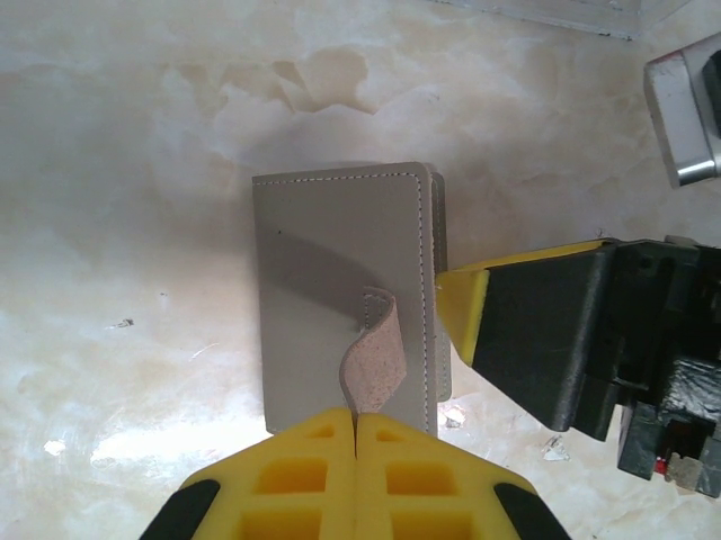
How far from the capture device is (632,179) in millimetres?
229

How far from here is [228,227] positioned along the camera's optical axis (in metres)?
0.181

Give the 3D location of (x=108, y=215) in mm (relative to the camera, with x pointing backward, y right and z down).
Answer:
(-170, -94, -23)

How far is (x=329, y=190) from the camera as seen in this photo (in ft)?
0.485

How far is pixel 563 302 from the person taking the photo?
0.135 metres

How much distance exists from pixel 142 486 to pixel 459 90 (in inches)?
8.63

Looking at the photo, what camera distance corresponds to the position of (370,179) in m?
0.142

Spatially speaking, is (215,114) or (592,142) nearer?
(215,114)

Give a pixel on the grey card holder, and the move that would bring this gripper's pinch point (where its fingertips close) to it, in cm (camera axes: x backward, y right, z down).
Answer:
(332,281), offset (-6.0, -0.8, -3.1)

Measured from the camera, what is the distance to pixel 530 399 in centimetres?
14.5

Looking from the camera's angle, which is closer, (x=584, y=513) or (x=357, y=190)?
(x=357, y=190)

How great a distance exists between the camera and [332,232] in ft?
0.491

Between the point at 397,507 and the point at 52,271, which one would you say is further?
the point at 52,271

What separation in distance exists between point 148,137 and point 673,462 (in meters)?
0.203

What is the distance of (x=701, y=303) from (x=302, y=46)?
0.547 feet

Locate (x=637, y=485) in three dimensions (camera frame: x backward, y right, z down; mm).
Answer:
(-246, 159, 119)

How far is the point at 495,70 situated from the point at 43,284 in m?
0.212

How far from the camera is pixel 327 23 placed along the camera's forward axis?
0.184m
